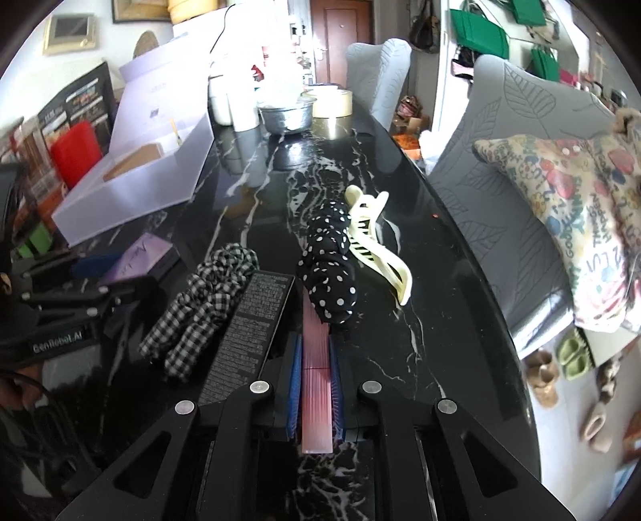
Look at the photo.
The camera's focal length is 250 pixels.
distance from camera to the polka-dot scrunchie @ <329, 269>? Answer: 12.0 centimetres
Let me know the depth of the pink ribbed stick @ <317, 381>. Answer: 10.1 centimetres
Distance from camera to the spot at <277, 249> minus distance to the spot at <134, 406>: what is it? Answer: 7.6 centimetres
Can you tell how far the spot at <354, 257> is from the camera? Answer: 16.9 centimetres
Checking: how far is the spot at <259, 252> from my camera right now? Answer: 17.9 centimetres
